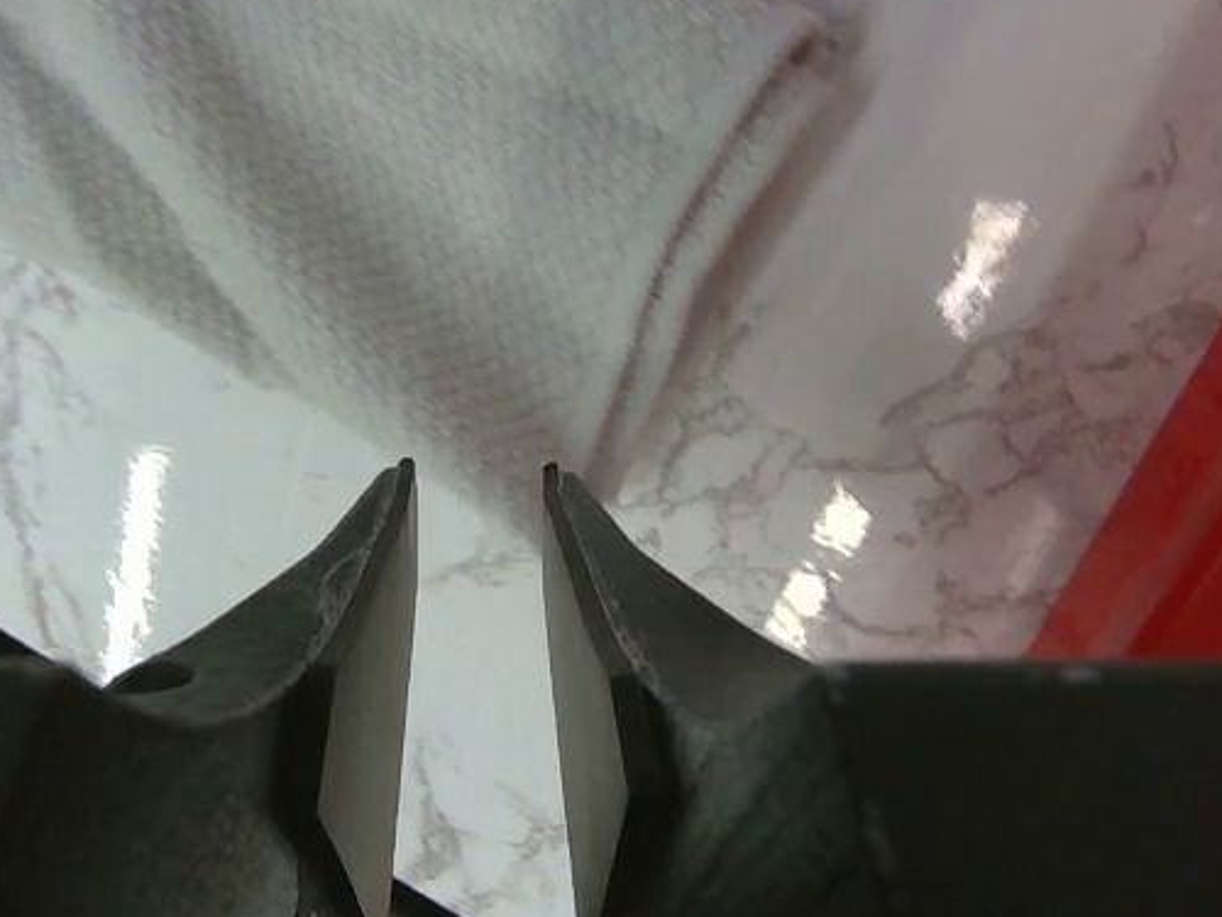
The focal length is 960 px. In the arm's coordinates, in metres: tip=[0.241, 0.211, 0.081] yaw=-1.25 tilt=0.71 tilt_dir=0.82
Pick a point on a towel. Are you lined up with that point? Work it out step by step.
Towel: pixel (289, 62)
Going straight down, the gripper lands at: (581, 393)
Error right in the picture ~ -0.063 m
Error up in the picture ~ 0.067 m
Picture right, in the arm's axes = (cos(yaw), sin(yaw)) = (cos(-1.25), sin(-1.25)) = (0.315, -0.949)
Picture up, in the arm's axes = (-sin(yaw), cos(yaw)) = (0.949, 0.315)
Move = error right * picture right + error up * picture up = -0.063 * (0.315, -0.949) + 0.067 * (0.949, 0.315) = (0.044, 0.081) m
Goal = tip + move = (0.241, 0.211) + (0.044, 0.081) = (0.285, 0.292) m
Length of the move = sqrt(0.044**2 + 0.081**2) = 0.092 m
Lined up (within 0.02 m)? 0.092 >= 0.02, so no
